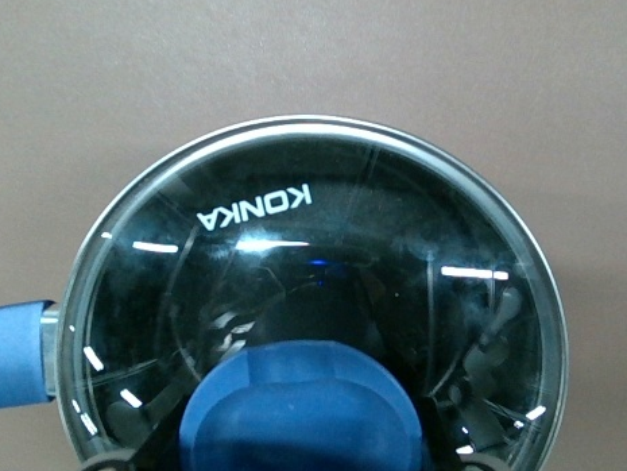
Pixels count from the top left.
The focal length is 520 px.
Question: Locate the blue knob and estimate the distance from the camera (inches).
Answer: (301, 433), 4.6 in

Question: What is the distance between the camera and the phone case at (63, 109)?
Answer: I don't see the phone case anywhere in the frame.

